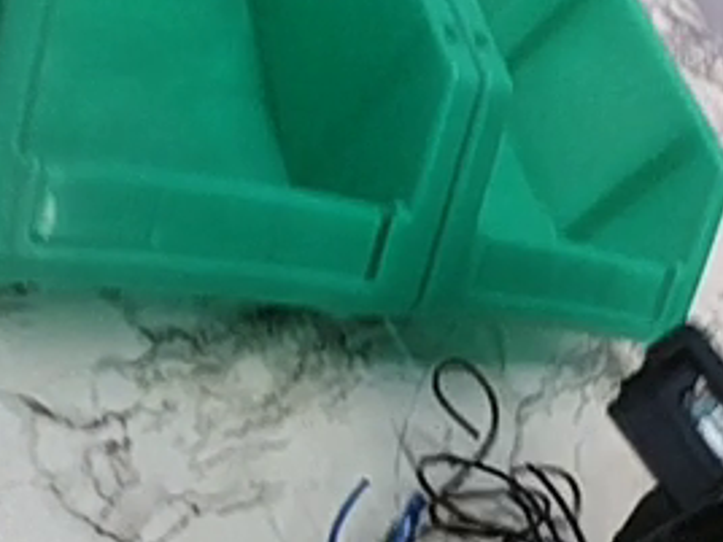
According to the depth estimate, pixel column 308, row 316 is 0.26 meters from the camera.
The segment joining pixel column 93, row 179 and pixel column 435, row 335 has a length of 0.13 meters.
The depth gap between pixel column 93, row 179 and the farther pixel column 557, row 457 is 0.10 meters.
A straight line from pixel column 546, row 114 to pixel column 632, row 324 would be 0.11 meters long.
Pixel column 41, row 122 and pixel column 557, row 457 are 0.19 meters apart.
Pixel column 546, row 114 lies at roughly 0.36 meters from the camera.
